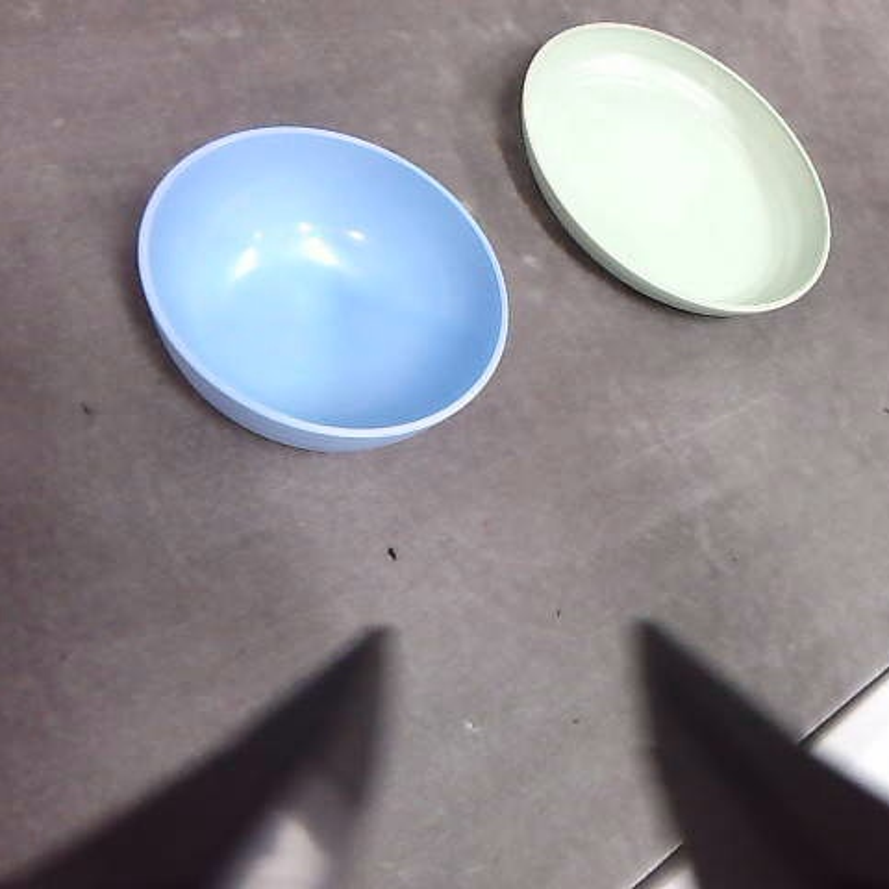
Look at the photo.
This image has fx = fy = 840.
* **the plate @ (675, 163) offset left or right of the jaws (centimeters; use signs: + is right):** +9.4
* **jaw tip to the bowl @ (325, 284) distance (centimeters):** 27.1
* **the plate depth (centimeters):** 50.5
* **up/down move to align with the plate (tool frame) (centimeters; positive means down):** -5.2
